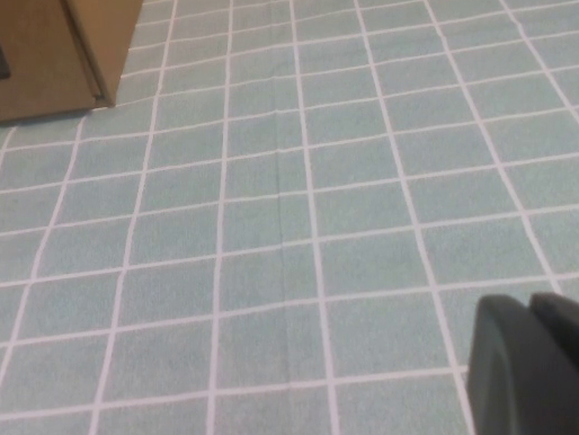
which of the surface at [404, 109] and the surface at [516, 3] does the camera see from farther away surface at [516, 3]
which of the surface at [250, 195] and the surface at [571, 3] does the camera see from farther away surface at [571, 3]
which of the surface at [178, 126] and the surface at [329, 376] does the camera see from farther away surface at [178, 126]
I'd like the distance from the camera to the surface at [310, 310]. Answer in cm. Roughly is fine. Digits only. 29
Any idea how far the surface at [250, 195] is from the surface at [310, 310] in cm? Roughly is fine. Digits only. 9
